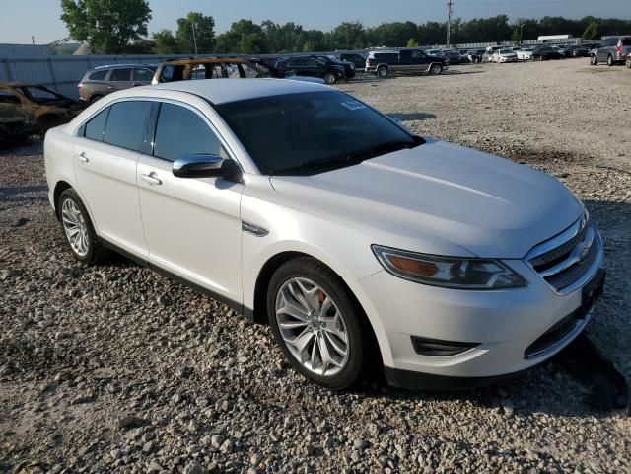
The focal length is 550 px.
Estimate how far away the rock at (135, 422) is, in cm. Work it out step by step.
Edges: (117, 425), (148, 419)
True size ≈ 17.1 cm
Size in the image = √((148 − 117)² + (425 − 419)²) = 32 px
Distance from the camera = focal length × true size ÷ size in the image = 550 × 17.1 ÷ 32 = 293.9 cm
